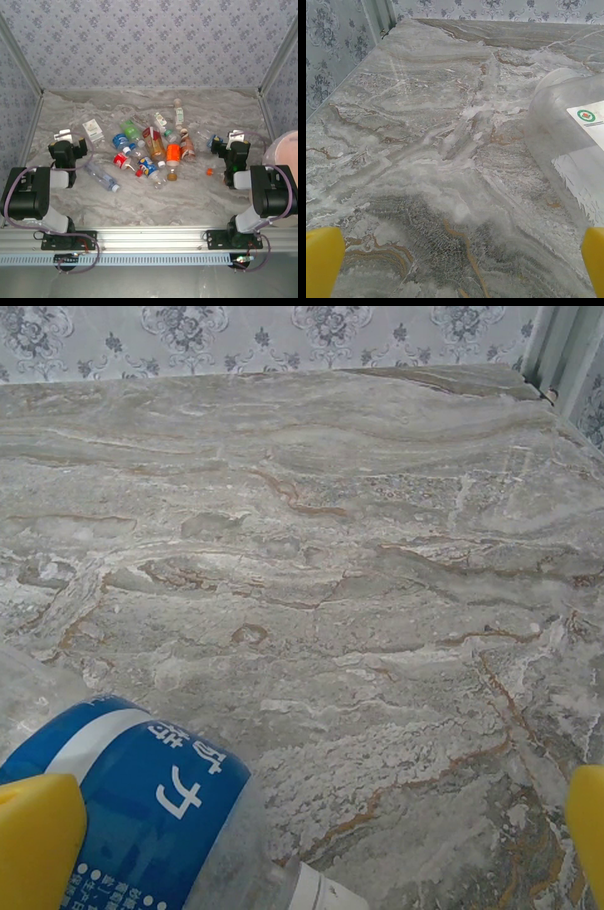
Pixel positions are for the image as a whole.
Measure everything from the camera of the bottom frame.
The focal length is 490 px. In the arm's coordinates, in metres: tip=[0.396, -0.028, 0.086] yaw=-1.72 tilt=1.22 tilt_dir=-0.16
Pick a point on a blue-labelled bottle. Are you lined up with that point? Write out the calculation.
Blue-labelled bottle: pixel (131, 811)
Going straight down, the gripper lands at: (320, 894)
Error right in the image: about -0.039 m
Error up in the image: about 0.000 m
Image right, in the arm's axes = (cos(yaw), sin(yaw)) = (cos(-1.72), sin(-1.72)) = (-0.149, -0.989)
Image up, in the arm's axes = (-sin(yaw), cos(yaw)) = (0.989, -0.149)
Move = error right * image right + error up * image up = -0.039 * (-0.149, -0.989) + 0.000 * (0.989, -0.149) = (0.006, 0.039) m
Goal = tip + move = (0.396, -0.028) + (0.006, 0.039) = (0.402, 0.011) m
Distance to move = sqrt(0.006^2 + 0.039^2) = 0.039 m
Lined up (within 0.02 m)? 0.039 >= 0.02, so no
